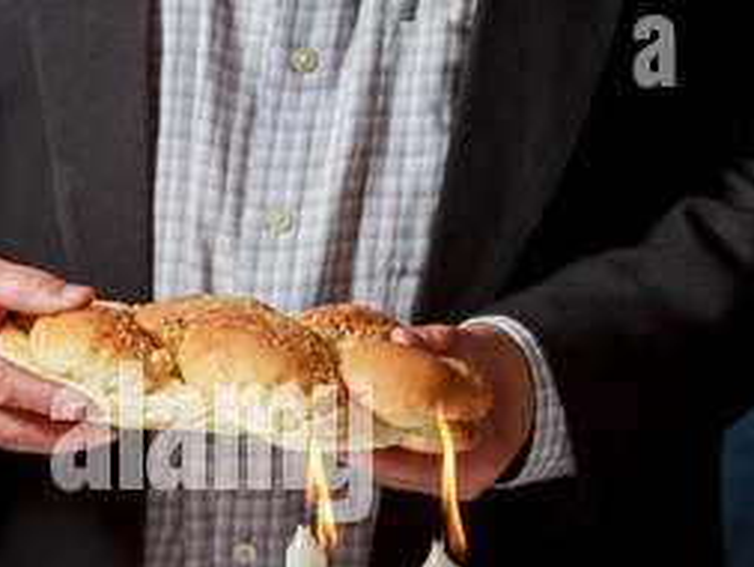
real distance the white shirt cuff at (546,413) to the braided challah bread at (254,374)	0.25 metres.
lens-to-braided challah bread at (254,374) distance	1.25 metres.
